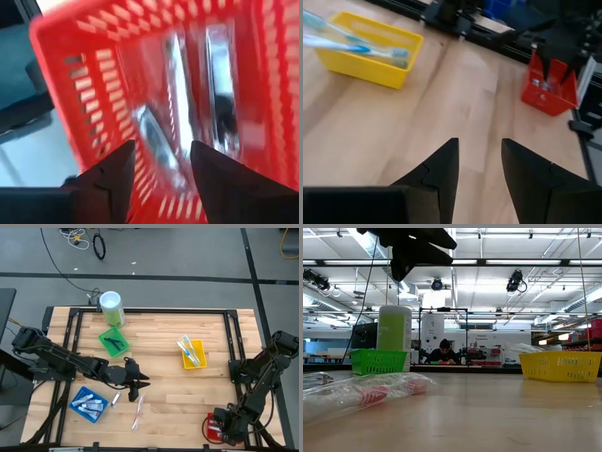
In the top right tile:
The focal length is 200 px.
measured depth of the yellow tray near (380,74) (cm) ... 33
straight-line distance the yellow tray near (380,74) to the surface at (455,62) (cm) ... 18
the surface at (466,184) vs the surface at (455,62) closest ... surface at (466,184)
